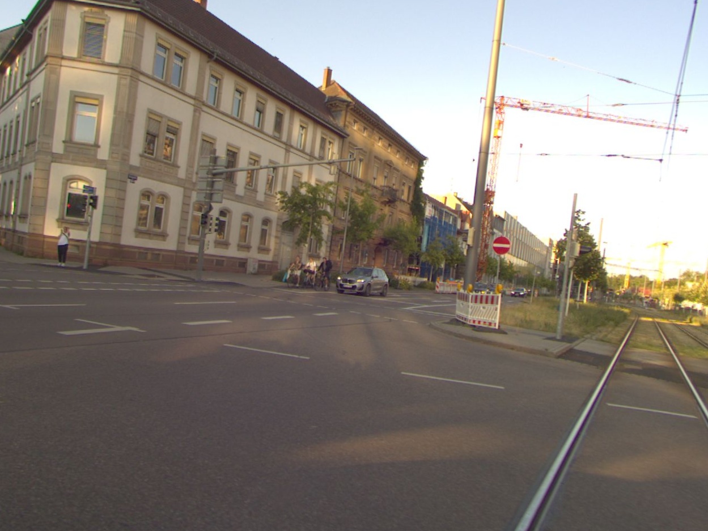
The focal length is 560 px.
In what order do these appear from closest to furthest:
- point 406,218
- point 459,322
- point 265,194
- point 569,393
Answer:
point 569,393 → point 459,322 → point 265,194 → point 406,218

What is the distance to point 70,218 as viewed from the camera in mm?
26533

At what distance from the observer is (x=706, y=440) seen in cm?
674

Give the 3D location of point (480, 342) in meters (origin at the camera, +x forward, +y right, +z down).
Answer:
(13.99, 3.10, 1.82)

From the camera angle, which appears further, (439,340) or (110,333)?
(439,340)

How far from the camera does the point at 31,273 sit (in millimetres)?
19384

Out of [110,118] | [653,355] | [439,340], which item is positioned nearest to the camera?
[439,340]

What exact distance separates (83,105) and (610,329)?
2722cm

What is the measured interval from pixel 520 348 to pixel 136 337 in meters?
8.54

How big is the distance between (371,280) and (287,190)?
12.7 m

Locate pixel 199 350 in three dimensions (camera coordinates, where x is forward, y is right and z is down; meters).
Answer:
(8.32, -2.33, 1.23)

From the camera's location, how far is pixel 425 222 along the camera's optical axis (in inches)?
2659

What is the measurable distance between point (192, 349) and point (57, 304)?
17.6 feet

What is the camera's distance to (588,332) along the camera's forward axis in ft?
74.3

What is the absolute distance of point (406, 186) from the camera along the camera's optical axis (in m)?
64.5

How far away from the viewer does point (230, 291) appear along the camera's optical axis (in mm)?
23871

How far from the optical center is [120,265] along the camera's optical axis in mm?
27053

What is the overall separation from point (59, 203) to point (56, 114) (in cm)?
406

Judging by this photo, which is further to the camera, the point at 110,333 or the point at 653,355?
the point at 653,355

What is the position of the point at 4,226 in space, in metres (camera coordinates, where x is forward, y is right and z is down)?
(33.66, -21.62, -2.29)

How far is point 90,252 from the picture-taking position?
26.4 metres

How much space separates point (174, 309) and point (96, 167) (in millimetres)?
15852

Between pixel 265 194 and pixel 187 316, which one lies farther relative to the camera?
pixel 265 194
